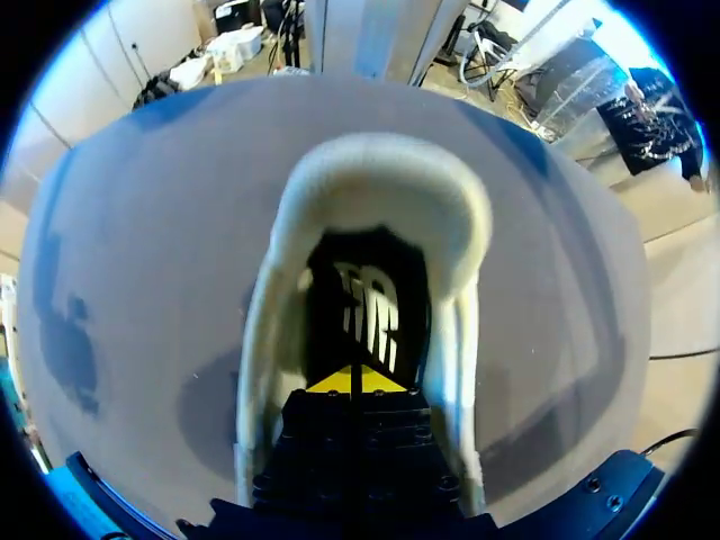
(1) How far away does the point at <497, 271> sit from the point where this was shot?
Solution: 17.1 cm.
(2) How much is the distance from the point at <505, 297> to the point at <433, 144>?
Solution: 14.9 cm.
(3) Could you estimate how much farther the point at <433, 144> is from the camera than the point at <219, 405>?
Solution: 5.9 cm.
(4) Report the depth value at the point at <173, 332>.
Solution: 13.3 cm.
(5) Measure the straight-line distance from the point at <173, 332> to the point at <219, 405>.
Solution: 6.3 cm.
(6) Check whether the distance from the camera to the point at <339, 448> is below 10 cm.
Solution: Yep.
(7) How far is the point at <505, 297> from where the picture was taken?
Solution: 16.8 cm.
